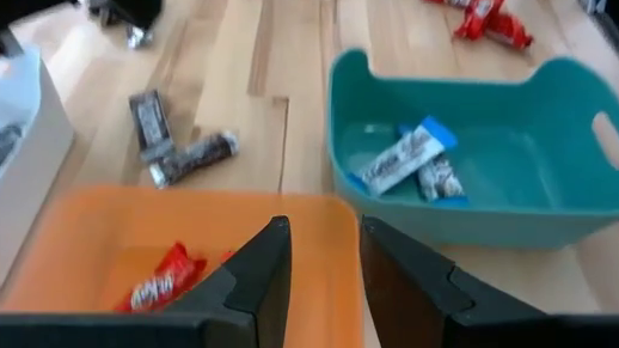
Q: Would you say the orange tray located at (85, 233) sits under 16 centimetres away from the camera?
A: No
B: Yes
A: A
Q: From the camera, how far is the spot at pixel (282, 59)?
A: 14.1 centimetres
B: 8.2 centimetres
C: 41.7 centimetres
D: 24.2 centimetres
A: C
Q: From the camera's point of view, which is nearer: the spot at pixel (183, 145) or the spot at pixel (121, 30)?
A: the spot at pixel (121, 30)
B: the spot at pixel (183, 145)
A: B
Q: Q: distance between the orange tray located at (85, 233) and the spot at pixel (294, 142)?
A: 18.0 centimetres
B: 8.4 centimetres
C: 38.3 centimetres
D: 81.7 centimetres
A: A
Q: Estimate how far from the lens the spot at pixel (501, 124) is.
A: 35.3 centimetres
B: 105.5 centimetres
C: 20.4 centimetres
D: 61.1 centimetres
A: A
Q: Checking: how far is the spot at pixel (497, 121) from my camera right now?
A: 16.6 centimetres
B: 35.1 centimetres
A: B
